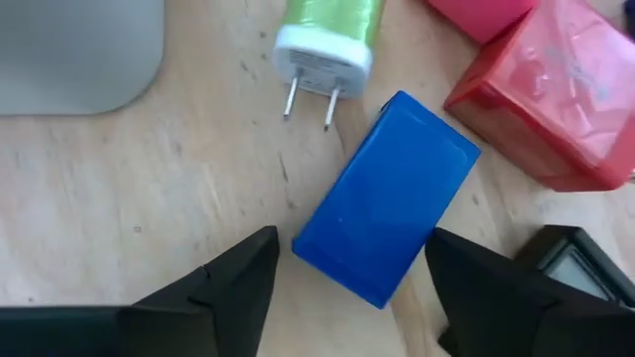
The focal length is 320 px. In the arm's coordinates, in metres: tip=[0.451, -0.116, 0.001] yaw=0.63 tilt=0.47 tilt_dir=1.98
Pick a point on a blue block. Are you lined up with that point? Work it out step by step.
Blue block: pixel (382, 212)
Spot straight below the gripper: (349, 237)
Offset right in the picture ≈ 0.007 m
Offset up in the picture ≈ 0.007 m
Picture right, in the arm's axes = (cos(yaw), sin(yaw)) = (cos(0.63), sin(0.63)) = (0.808, 0.589)
Picture up, in the arm's axes = (-sin(yaw), cos(yaw)) = (-0.589, 0.808)
Move = offset right × picture right + offset up × picture up = 0.007 × (0.808, 0.589) + 0.007 × (-0.589, 0.808) = (0.002, 0.010) m
Goal = tip + move = (0.451, -0.116) + (0.002, 0.010) = (0.453, -0.106) m
Length of the move = √(0.002² + 0.010²) = 0.010 m
Lined up (within 0.02 m)? 0.010 < 0.02, so yes
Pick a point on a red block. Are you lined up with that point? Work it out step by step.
Red block: pixel (556, 99)
Spot straight below the gripper: (349, 237)
Offset right in the picture ≈ 0.057 m
Offset up in the picture ≈ 0.041 m
Picture right, in the arm's axes = (cos(yaw), sin(yaw)) = (cos(0.63), sin(0.63)) = (0.808, 0.589)
Picture up, in the arm's axes = (-sin(yaw), cos(yaw)) = (-0.589, 0.808)
Move = offset right × picture right + offset up × picture up = 0.057 × (0.808, 0.589) + 0.041 × (-0.589, 0.808) = (0.022, 0.067) m
Goal = tip + move = (0.451, -0.116) + (0.022, 0.067) = (0.473, -0.049) m
Length of the move = √(0.022² + 0.067²) = 0.071 m
Lined up (within 0.02 m)? 0.071 ≥ 0.02, so no
